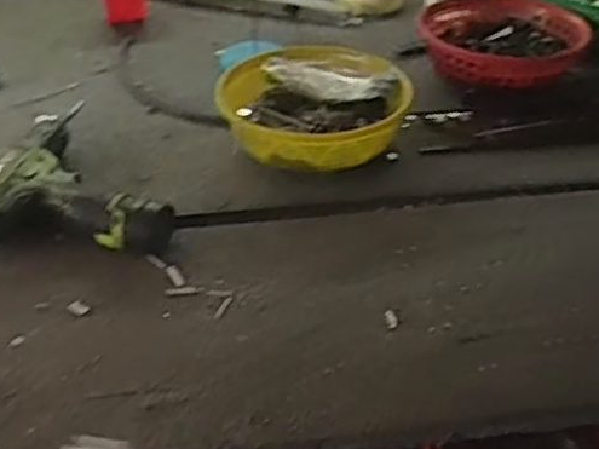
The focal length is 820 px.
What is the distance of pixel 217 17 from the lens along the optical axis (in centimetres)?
111.3

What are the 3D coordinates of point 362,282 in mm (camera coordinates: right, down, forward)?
(54, 50, 706)

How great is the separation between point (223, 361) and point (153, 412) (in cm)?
7.1

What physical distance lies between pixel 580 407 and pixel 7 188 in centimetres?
50.4

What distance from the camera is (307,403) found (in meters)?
0.599

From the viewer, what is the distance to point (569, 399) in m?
0.609

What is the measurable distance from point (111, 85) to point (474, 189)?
17.15 inches

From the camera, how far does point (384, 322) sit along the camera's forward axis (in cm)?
66.8

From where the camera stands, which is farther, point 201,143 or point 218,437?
point 201,143

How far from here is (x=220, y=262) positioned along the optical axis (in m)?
0.721

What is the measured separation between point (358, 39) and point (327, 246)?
0.479 m

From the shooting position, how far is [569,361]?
63.8 cm

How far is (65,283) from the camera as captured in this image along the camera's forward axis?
68.2 centimetres

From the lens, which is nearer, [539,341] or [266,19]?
[539,341]

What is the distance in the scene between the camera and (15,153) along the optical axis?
75.6 cm

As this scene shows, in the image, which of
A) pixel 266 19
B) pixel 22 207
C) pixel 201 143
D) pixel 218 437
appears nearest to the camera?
pixel 218 437

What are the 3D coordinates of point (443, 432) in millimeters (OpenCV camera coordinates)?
(103, 149, 589)

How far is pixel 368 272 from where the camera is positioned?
713mm

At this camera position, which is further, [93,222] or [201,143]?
[201,143]

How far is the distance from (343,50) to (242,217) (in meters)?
0.228

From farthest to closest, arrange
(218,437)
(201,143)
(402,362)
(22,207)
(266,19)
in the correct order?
(266,19) → (201,143) → (22,207) → (402,362) → (218,437)

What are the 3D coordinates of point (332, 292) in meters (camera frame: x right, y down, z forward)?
(0.028, 0.057, 0.696)

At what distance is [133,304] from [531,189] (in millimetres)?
395
